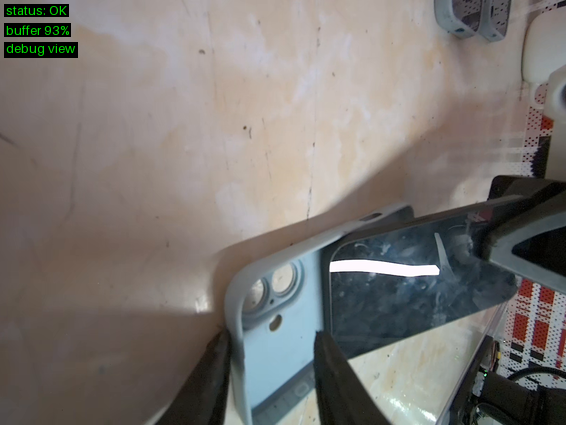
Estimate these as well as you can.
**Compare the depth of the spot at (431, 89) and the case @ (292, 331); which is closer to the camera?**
the case @ (292, 331)

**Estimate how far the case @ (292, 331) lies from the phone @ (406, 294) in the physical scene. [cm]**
6.9 centimetres

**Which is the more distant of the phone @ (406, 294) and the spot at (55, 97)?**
the phone @ (406, 294)

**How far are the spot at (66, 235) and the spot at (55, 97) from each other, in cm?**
3.3 centimetres

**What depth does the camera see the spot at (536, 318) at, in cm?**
59.0 centimetres

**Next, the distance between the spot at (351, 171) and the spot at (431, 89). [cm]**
11.5 centimetres

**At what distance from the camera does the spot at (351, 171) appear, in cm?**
13.7 centimetres

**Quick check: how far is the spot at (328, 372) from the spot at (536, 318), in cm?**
79.7 centimetres

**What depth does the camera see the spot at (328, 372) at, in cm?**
7.8 centimetres

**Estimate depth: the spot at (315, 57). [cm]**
10.9 centimetres

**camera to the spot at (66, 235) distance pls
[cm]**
6.1 centimetres

